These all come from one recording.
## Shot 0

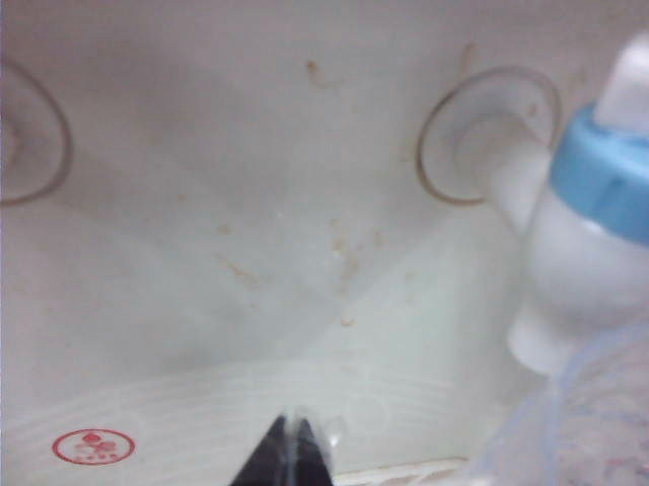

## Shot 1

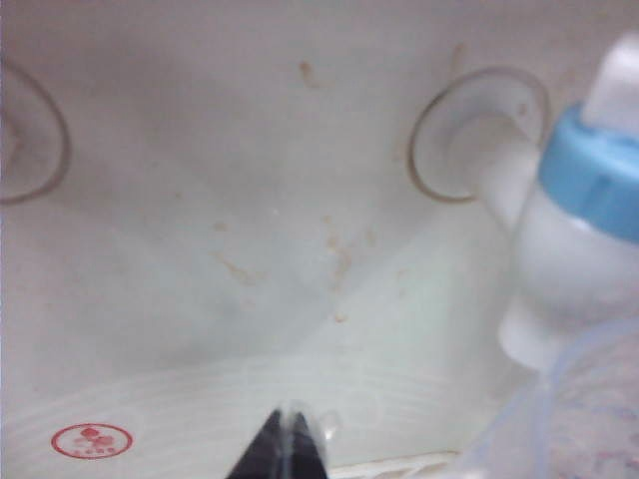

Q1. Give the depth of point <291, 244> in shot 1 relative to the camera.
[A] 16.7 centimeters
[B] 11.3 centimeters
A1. B

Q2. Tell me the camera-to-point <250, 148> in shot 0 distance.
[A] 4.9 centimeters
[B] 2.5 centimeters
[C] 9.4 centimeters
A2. C

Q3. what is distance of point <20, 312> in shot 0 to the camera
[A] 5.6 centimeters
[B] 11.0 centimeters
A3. B

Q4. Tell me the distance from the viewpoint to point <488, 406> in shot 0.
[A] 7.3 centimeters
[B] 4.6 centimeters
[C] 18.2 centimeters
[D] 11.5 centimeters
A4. C

